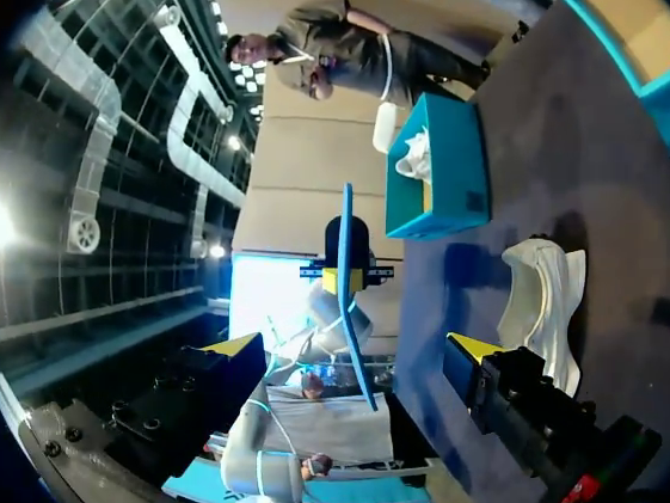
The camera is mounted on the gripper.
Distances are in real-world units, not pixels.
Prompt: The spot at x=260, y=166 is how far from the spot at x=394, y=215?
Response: about 189.3 centimetres

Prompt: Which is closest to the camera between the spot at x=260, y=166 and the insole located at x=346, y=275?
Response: the insole located at x=346, y=275

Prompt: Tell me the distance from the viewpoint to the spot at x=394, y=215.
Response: about 81.2 centimetres

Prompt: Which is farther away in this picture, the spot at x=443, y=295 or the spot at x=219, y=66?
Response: the spot at x=219, y=66

